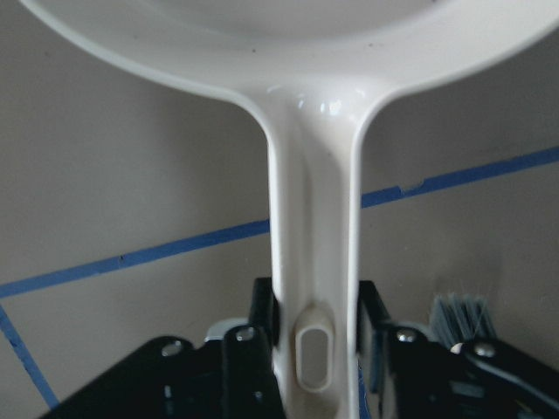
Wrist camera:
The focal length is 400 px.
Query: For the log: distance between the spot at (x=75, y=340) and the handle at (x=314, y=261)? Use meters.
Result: 0.219 meters
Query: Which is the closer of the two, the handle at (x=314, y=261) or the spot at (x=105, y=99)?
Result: the handle at (x=314, y=261)
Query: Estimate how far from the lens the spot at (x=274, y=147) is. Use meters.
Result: 0.144 meters
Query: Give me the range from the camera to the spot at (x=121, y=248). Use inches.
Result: 10.6 inches
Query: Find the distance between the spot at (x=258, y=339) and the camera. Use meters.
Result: 0.101 meters
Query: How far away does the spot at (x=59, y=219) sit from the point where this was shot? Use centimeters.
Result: 25.9 centimeters
